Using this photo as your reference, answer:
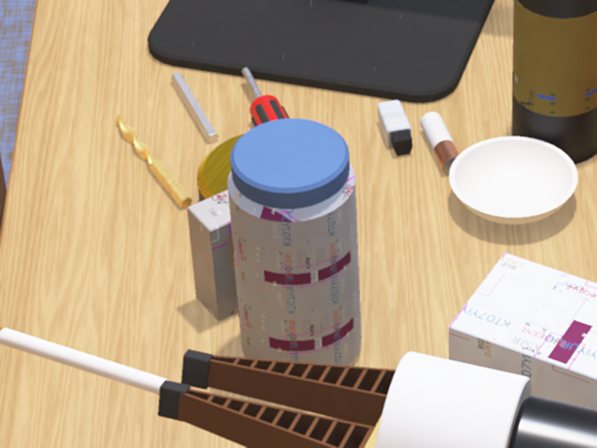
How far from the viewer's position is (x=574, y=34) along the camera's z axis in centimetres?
139.3

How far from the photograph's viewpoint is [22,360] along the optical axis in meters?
1.34

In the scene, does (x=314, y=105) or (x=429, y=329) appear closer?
(x=429, y=329)

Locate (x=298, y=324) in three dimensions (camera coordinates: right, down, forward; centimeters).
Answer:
(0.0, 5.6, 128.2)

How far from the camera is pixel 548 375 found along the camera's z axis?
1240mm

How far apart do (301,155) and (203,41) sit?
0.34 m

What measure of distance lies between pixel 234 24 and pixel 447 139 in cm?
19.9

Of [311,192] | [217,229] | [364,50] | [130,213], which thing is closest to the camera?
[311,192]

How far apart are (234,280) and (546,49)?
0.795ft

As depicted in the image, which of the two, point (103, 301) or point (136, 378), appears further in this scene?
point (103, 301)

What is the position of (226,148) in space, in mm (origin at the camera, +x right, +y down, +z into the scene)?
(-45, -47, 1433)

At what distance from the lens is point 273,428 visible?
1.14m

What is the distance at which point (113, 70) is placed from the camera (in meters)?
1.56

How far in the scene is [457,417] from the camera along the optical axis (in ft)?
3.68

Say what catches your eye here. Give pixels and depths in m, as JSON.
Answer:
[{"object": "battery", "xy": [439, 140], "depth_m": 1.464}, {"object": "bowl", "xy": [513, 179], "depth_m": 1.446}]

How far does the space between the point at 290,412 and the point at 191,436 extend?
0.480 feet

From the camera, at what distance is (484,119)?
4.925 ft

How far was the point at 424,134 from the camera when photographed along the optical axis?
149.1 cm
